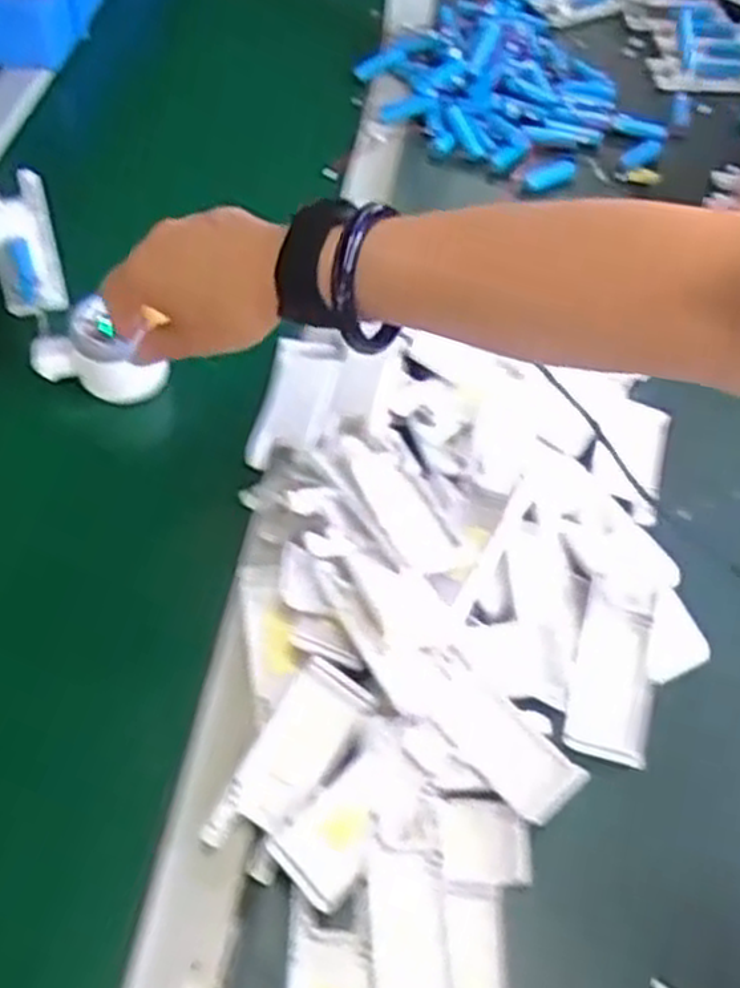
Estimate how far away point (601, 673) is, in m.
0.539
